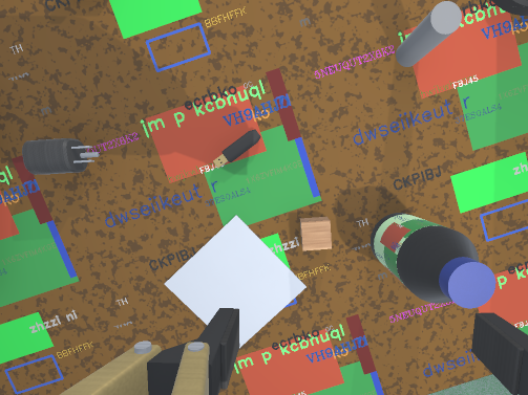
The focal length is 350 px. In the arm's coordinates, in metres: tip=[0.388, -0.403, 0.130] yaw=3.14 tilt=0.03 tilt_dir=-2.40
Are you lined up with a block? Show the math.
Block: pixel (315, 234)
Where the gripper would land: (314, 236)
Error right in the picture ≈ 0.001 m
Error up in the picture ≈ 0.002 m
Picture right, in the arm's axes = (cos(yaw), sin(yaw)) = (cos(3.14), sin(3.14)) = (-1.000, 0.002)
Picture up, in the arm's axes = (-sin(yaw), cos(yaw)) = (-0.002, -1.000)
Move = error right * picture right + error up * picture up = 0.001 * (-1.000, 0.002) + 0.002 * (-0.002, -1.000) = (-0.001, -0.002) m
New position = tip + move = (0.388, -0.403) + (-0.001, -0.002) = (0.387, -0.405) m
Length of the move = sqrt((-0.001)^2 + (-0.002)^2) = 0.002 m
Lined up (within 0.02 m)? 0.002 < 0.02, so yes
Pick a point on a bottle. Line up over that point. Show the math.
Bottle: pixel (433, 261)
Where the gripper would land: (314, 236)
Error right in the picture ≈ 0.074 m
Error up in the picture ≈ 0.000 m
Picture right, in the arm's axes = (cos(yaw), sin(yaw)) = (cos(3.14), sin(3.14)) = (-1.000, 0.002)
Picture up, in the arm's axes = (-sin(yaw), cos(yaw)) = (-0.002, -1.000)
Move = error right * picture right + error up * picture up = 0.074 * (-1.000, 0.002) + 0.000 * (-0.002, -1.000) = (-0.074, 0.000) m
New position = tip + move = (0.388, -0.403) + (-0.074, 0.000) = (0.314, -0.403) m
Length of the move = sqrt((-0.074)^2 + 0.000^2) = 0.074 m
Lined up already (within 0.02 m)? 0.074 >= 0.02, so no
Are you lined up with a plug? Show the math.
Plug: pixel (237, 148)
Where the gripper would land: (314, 236)
Error right in the picture ≈ -0.073 m
Error up in the picture ≈ 0.081 m
Picture right, in the arm's axes = (cos(yaw), sin(yaw)) = (cos(3.14), sin(3.14)) = (-1.000, 0.002)
Picture up, in the arm's axes = (-sin(yaw), cos(yaw)) = (-0.002, -1.000)
Move = error right * picture right + error up * picture up = -0.073 * (-1.000, 0.002) + 0.081 * (-0.002, -1.000) = (0.073, -0.081) m
New position = tip + move = (0.388, -0.403) + (0.073, -0.081) = (0.461, -0.484) m
Length of the move = sqrt(0.073^2 + (-0.081)^2) = 0.109 m
Lined up (within 0.02 m)? 0.109 >= 0.02, so no
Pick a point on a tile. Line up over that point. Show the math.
Tile: pixel (236, 279)
Where the gripper would land: (314, 236)
Error right in the picture ≈ -0.077 m
Error up in the picture ≈ -0.051 m
Picture right, in the arm's axes = (cos(yaw), sin(yaw)) = (cos(3.14), sin(3.14)) = (-1.000, 0.002)
Picture up, in the arm's axes = (-sin(yaw), cos(yaw)) = (-0.002, -1.000)
Move = error right * picture right + error up * picture up = -0.077 * (-1.000, 0.002) + (-0.051) * (-0.002, -1.000) = (0.077, 0.051) m
New position = tip + move = (0.388, -0.403) + (0.077, 0.051) = (0.465, -0.352) m
Length of the move = sqrt(0.077^2 + 0.051^2) = 0.092 m
Lined up already (within 0.02 m)? 0.092 >= 0.02, so no
